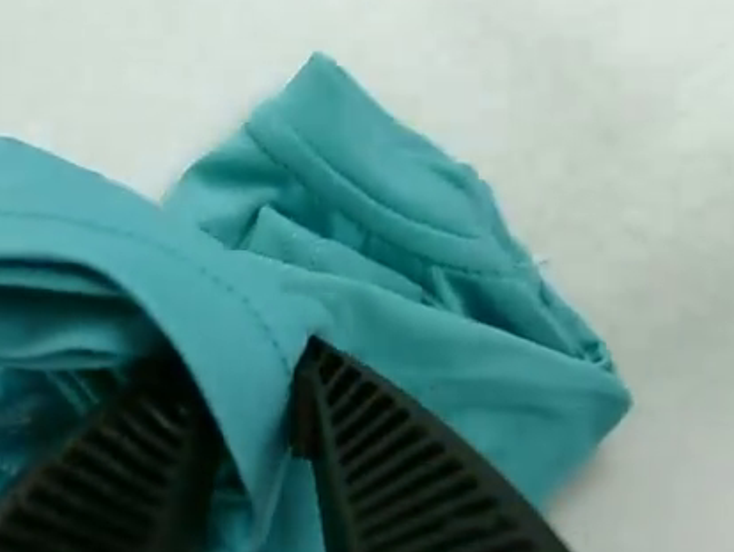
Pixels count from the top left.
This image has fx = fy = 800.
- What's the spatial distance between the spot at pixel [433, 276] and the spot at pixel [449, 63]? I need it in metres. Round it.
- Close to 0.08 metres.
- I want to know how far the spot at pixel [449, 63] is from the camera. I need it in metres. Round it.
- It's 0.23 metres away.
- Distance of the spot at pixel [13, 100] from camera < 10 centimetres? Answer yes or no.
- no
